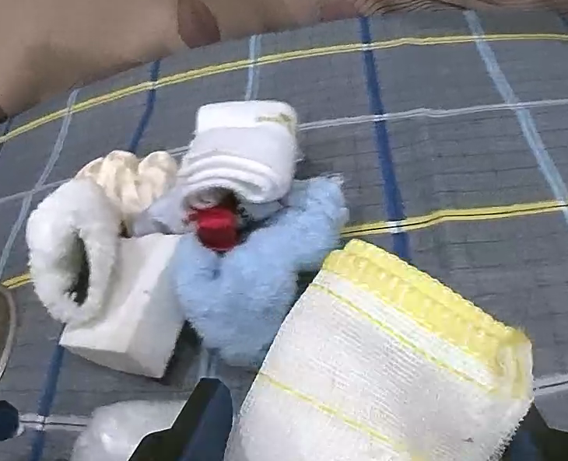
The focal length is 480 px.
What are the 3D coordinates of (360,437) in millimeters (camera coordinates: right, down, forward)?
(16, 45, 97)

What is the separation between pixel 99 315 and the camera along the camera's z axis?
23.1 centimetres

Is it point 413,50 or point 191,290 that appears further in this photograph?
point 413,50

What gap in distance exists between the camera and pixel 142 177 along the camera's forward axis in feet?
1.034

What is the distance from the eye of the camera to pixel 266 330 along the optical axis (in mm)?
215

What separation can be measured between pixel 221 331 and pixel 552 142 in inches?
9.69

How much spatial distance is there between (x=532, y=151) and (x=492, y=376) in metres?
0.246

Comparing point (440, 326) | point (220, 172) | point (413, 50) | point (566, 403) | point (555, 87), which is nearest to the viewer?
point (440, 326)

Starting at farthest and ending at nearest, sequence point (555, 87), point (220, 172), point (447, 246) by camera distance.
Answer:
point (555, 87)
point (447, 246)
point (220, 172)

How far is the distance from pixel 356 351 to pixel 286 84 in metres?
0.336

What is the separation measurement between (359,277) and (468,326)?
0.029m

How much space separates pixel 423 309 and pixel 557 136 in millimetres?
257

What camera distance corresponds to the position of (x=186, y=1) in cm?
43.4

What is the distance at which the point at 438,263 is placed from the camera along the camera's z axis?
0.243 meters

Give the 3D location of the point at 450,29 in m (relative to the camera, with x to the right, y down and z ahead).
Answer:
(0.151, -0.194, 0.408)

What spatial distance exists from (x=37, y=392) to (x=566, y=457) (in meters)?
0.278

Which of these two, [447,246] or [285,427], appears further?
[447,246]

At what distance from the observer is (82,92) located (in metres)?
0.482

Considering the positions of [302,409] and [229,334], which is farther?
[229,334]

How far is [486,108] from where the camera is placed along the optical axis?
12.82 inches

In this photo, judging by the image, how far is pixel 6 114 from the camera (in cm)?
50.7

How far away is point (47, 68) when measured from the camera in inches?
18.59

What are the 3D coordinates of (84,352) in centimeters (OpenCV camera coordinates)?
(-11.0, 6.4, 23.9)
